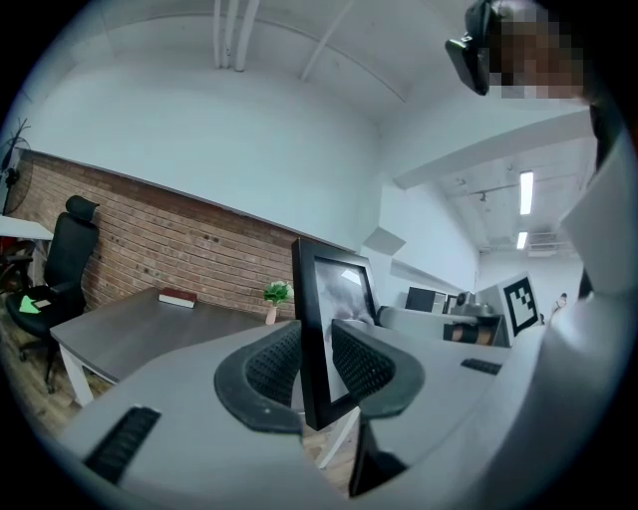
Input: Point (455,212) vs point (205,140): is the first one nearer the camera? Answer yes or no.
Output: no
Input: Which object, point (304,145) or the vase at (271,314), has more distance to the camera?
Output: point (304,145)
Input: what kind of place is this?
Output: looks like an office
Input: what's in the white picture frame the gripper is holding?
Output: the frame is actually black
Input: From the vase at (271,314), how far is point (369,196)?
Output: ~48.6 inches
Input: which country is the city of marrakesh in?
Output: morocco
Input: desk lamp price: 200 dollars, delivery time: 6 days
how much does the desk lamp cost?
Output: 200 dollars
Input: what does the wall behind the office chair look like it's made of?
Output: brick, or a brick-look covering
